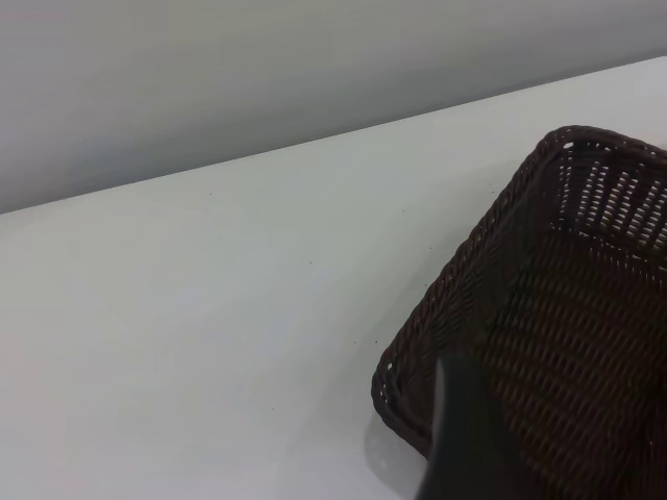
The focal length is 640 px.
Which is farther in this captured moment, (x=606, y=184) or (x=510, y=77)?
(x=510, y=77)

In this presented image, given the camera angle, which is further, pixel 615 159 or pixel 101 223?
pixel 101 223

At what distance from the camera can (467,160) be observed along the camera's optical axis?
26.06 inches

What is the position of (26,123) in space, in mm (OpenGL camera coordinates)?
(-313, 134, -643)

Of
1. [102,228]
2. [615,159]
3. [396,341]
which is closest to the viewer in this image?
[396,341]

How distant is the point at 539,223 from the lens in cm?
57.4

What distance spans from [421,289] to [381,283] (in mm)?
36

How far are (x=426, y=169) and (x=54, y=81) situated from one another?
0.372 meters

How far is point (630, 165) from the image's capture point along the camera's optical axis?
519 mm

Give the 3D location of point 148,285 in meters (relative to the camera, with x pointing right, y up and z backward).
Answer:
(-0.178, -0.026, -0.593)

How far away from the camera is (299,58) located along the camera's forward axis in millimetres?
674

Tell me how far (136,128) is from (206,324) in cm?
25.1

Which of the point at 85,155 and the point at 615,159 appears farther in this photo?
the point at 85,155

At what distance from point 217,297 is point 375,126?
265 millimetres

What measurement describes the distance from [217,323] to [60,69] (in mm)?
285

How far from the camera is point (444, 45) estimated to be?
28.14 inches

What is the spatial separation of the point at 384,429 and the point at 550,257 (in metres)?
0.218

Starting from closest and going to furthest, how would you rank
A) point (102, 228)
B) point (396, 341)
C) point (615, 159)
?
1. point (396, 341)
2. point (615, 159)
3. point (102, 228)

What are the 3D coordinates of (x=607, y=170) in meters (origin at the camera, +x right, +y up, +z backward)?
(0.221, 0.073, -0.535)

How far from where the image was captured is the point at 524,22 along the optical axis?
0.722m

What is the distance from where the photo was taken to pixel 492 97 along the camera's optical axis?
796 mm

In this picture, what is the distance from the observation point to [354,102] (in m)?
0.742

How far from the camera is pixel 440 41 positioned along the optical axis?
71.0cm
